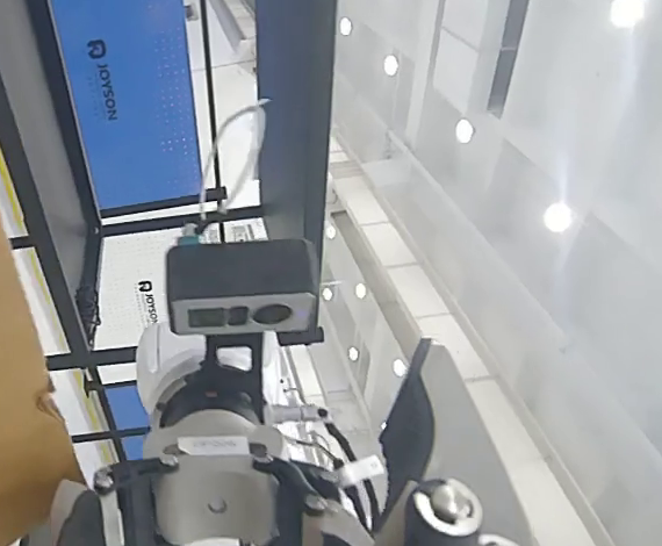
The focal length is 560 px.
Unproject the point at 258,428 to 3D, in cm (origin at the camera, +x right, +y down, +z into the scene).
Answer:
(-3.5, 7.9, 28.2)

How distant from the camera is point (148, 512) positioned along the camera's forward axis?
0.779 ft

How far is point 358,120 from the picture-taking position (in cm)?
672.7

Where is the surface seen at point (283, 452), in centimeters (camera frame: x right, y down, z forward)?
(-2.1, 8.6, 26.9)

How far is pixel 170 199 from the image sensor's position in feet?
10.613

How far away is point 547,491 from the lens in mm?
5707

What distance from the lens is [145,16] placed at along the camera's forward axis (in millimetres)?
2564

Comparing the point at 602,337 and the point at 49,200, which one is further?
the point at 602,337

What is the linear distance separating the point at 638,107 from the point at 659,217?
83.5 cm

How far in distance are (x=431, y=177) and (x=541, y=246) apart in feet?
4.255

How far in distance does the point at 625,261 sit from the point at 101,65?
4411 millimetres

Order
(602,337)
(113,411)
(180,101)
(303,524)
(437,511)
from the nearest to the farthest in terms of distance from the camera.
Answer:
(437,511) → (303,524) → (180,101) → (113,411) → (602,337)

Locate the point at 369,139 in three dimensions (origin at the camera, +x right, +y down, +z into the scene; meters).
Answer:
(0.402, -1.471, 6.755)

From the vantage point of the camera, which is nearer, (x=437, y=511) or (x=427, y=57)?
(x=437, y=511)

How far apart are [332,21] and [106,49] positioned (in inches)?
94.58

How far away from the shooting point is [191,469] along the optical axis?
242 mm

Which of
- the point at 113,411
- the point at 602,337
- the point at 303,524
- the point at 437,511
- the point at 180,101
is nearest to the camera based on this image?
the point at 437,511

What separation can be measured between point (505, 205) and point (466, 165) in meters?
0.543

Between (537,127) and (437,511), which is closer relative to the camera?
(437,511)

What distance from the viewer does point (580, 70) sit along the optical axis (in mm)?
5170

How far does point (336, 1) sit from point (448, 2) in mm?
5736

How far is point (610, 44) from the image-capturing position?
492.8 centimetres

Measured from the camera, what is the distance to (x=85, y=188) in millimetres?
960
